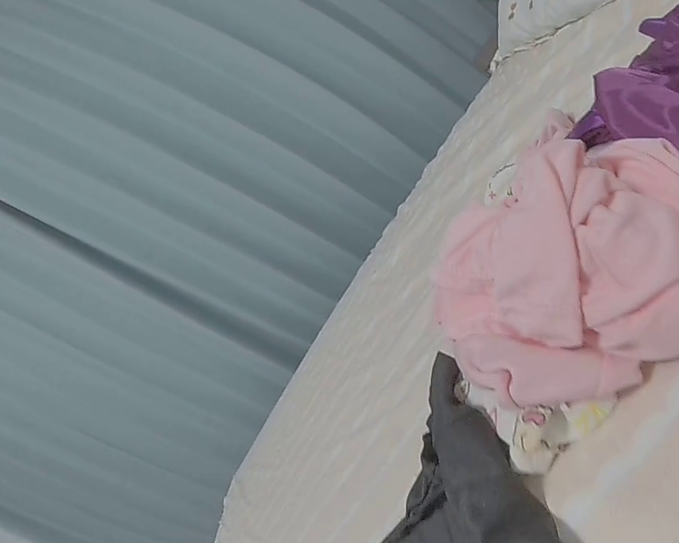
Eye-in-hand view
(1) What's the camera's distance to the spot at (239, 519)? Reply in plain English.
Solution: The camera is 1.06 meters from the spot at (239, 519).
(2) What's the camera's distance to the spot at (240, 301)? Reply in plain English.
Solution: The camera is 1.67 meters from the spot at (240, 301).
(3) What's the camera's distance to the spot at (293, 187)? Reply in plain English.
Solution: The camera is 1.57 meters from the spot at (293, 187).
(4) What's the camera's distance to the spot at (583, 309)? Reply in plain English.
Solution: The camera is 0.21 meters from the spot at (583, 309).
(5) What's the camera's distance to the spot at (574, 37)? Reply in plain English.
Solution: The camera is 0.70 meters from the spot at (574, 37).
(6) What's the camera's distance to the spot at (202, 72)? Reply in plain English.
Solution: The camera is 1.48 meters from the spot at (202, 72).
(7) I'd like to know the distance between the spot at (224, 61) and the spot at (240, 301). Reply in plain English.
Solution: ~0.81 meters
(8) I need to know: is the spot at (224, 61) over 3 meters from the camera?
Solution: no
